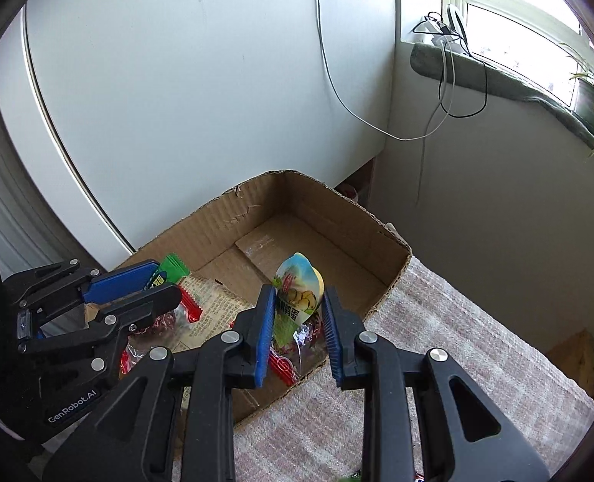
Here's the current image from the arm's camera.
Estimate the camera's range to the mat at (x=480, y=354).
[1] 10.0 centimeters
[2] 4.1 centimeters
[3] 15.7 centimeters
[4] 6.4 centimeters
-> 3
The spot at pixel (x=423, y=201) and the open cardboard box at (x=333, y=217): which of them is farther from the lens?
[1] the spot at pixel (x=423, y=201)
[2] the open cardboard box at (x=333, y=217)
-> 1
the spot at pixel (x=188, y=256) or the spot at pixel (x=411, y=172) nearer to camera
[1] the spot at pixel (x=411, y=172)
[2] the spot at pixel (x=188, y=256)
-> 2
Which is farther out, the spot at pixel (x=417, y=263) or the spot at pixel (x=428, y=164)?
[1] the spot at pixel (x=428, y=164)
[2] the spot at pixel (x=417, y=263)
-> 1
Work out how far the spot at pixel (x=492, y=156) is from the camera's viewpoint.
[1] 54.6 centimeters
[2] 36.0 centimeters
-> 2
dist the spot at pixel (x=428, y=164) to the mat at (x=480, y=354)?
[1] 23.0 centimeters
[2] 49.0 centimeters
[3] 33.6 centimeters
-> 2
